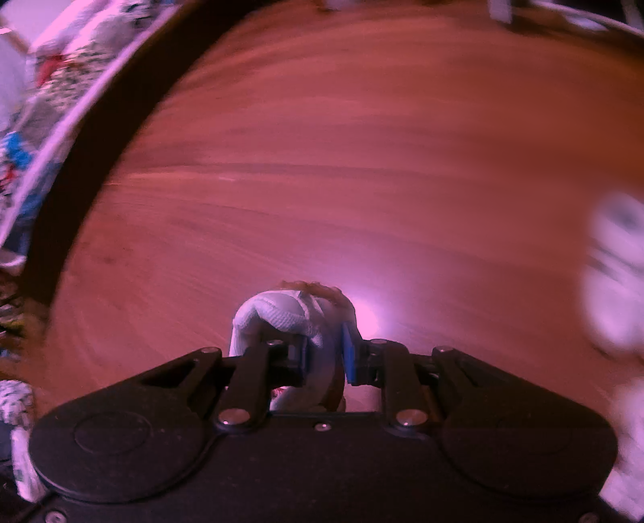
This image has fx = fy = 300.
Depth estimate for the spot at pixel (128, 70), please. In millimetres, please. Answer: 830
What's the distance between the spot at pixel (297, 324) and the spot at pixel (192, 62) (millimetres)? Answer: 1466
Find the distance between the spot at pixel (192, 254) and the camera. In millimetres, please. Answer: 490
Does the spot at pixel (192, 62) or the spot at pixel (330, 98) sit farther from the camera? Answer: spot at pixel (192, 62)
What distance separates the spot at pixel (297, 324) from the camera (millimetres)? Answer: 110
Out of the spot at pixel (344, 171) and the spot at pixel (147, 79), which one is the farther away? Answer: spot at pixel (147, 79)
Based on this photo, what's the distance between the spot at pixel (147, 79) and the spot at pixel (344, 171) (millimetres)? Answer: 1117
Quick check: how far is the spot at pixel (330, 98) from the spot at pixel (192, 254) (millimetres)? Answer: 384
